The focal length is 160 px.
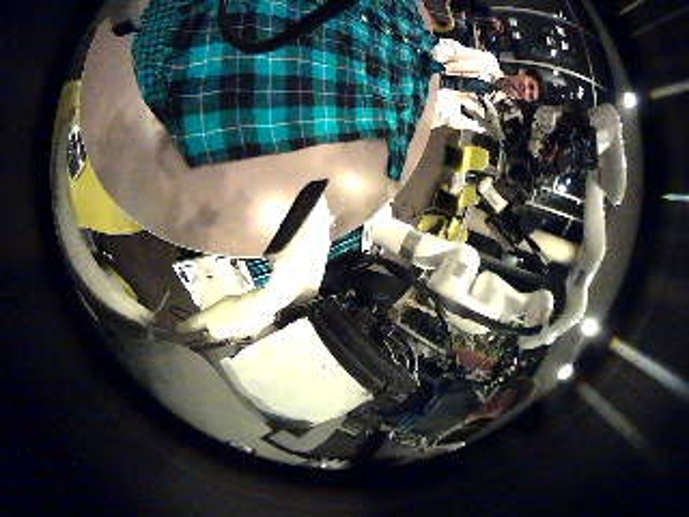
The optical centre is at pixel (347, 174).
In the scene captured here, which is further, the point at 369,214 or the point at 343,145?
the point at 369,214

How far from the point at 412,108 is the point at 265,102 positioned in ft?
1.13

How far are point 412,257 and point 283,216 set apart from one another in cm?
33.6

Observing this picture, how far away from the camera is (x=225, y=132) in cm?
14.8

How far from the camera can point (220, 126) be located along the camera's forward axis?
143mm

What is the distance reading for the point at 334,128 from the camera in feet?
0.82

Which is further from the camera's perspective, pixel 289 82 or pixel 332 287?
pixel 332 287

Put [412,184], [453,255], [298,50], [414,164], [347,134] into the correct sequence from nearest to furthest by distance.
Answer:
1. [298,50]
2. [347,134]
3. [453,255]
4. [414,164]
5. [412,184]

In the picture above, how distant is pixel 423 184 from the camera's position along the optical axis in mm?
2337

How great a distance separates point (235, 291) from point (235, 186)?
0.21m

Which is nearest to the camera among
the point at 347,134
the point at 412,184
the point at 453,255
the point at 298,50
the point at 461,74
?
the point at 298,50

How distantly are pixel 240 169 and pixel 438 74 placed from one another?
0.66 m

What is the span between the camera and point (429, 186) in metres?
2.54

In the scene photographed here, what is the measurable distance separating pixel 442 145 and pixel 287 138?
2.97m

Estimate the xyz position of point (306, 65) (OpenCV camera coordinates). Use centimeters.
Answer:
(-5.6, -15.3, 19.9)

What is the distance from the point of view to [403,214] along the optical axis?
84.29 inches

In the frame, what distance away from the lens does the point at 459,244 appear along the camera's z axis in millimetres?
333

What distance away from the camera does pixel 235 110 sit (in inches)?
6.00

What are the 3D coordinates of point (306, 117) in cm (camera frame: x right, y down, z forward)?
(-5.6, -8.0, 21.8)

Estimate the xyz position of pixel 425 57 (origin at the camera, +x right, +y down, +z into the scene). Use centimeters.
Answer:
(21.7, -32.6, 36.1)

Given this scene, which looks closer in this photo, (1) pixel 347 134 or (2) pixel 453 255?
(1) pixel 347 134

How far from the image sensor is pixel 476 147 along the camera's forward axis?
2451mm

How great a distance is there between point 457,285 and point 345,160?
342 millimetres
